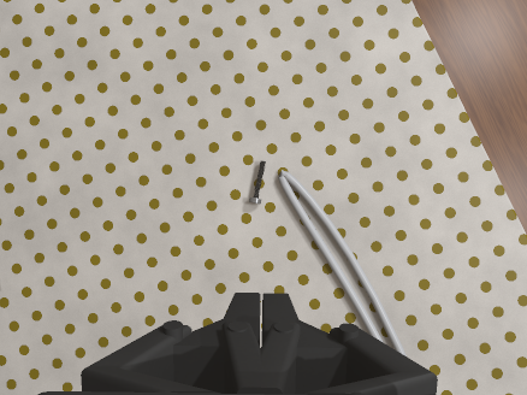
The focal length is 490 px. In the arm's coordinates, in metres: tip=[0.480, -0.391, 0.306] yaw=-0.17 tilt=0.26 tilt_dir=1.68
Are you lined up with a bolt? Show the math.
Bolt: at (258, 183)
Going straight down, the gripper lands at: (285, 256)
Gap right in the picture ≈ -0.022 m
Gap up in the picture ≈ 0.056 m
Picture right, in the arm's axes = (cos(yaw), sin(yaw)) = (cos(-0.17), sin(-0.17)) = (0.986, -0.169)
Picture up, in the arm's axes = (-sin(yaw), cos(yaw)) = (0.169, 0.986)
Move = gap right × picture right + gap up × picture up = -0.022 × (0.986, -0.169) + 0.056 × (0.169, 0.986) = (-0.012, 0.059) m
Goal = tip + move = (0.480, -0.391) + (-0.012, 0.059) = (0.468, -0.332) m
Length of the move = √((-0.012)² + 0.059²) = 0.060 m
Lined up (within 0.02 m)? 0.060 ≥ 0.02, so no
